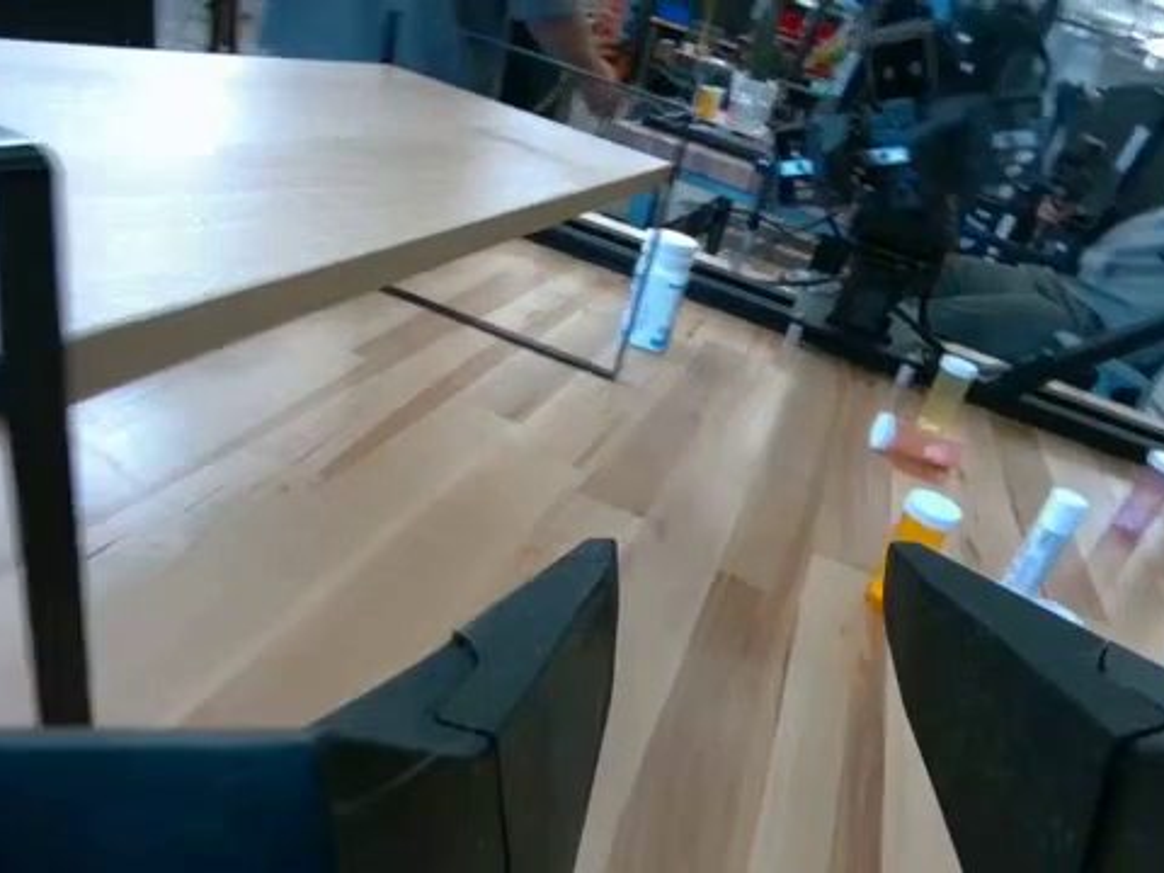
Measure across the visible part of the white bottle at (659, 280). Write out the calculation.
Real span ≈ 9.2 cm
Opposite edges: (639, 348), (674, 230)
Apparent span = √((674 - 639)² + (348 - 230)²) = 123 px
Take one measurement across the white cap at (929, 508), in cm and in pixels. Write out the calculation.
Real span ≈ 2.6 cm
Opposite edges: (907, 497), (959, 523)
Apparent span = √((959 - 907)² + (523 - 497)²) = 58 px
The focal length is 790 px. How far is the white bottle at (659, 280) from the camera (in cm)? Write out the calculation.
Distance = focal length × real span / apparent span = 790 × 9.2 / 123 = 59.1 cm
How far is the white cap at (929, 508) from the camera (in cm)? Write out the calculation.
Distance = focal length × real span / apparent span = 790 × 2.6 / 58 = 35.4 cm
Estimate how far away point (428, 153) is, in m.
0.314
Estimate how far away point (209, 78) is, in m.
0.318
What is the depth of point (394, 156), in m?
0.294
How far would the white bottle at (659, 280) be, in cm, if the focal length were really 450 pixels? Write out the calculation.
Distance = focal length × real span / apparent span = 450 × 9.2 / 123 = 33.7 cm
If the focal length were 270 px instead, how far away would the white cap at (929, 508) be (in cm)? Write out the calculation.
Distance = focal length × real span / apparent span = 270 × 2.6 / 58 = 12.1 cm
